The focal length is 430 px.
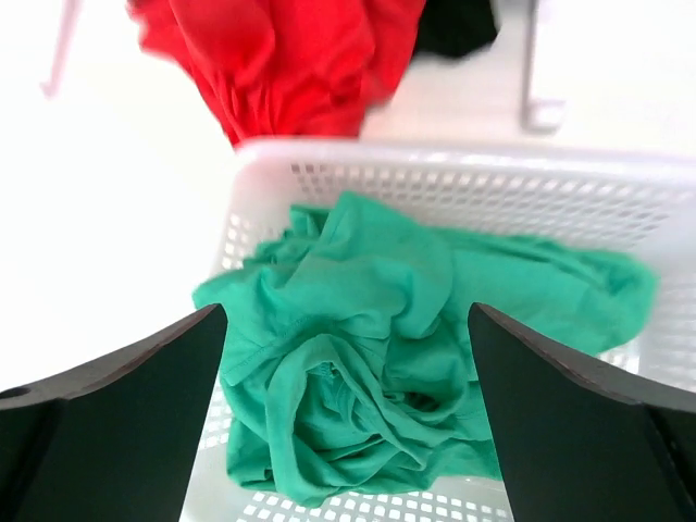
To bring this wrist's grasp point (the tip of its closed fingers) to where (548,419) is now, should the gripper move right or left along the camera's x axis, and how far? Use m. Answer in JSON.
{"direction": "right", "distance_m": 0.045}

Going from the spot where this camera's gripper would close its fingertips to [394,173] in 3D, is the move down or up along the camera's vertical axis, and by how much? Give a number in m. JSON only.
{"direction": "up", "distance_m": 0.079}

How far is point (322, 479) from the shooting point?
0.897ft

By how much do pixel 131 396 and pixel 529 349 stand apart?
0.297ft

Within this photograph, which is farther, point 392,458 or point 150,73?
point 150,73

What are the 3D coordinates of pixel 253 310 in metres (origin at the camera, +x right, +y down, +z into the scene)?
(-0.059, 0.027, 0.261)

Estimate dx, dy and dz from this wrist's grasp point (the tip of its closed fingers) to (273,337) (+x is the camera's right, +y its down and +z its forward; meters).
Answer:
(-0.047, 0.028, 0.121)

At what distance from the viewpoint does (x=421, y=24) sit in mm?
368

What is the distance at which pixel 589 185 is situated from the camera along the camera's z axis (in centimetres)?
25.5

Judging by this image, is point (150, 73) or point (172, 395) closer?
point (172, 395)

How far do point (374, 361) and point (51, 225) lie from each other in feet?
1.294

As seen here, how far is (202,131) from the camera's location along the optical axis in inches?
16.65

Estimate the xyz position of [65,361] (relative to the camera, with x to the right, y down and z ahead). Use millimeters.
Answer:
(-279, 94, 414)

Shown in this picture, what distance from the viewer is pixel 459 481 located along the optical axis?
31.9 cm

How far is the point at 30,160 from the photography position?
1.518 feet

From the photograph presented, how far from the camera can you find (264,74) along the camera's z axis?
356mm

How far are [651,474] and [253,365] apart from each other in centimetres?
23.8

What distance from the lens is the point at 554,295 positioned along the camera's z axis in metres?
0.291

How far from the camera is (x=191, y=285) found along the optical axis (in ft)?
1.307

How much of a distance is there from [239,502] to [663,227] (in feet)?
1.102

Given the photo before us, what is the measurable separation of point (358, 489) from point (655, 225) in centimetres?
27.1

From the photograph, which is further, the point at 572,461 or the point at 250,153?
the point at 250,153

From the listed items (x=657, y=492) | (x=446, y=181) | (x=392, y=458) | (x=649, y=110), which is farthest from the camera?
(x=649, y=110)

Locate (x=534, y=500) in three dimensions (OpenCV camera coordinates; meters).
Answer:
(0.044, 0.056, 0.100)

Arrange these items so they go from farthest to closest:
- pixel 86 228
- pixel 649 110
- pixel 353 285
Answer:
pixel 86 228
pixel 649 110
pixel 353 285

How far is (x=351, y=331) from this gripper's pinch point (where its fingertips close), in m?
0.103

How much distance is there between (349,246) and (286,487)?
157mm
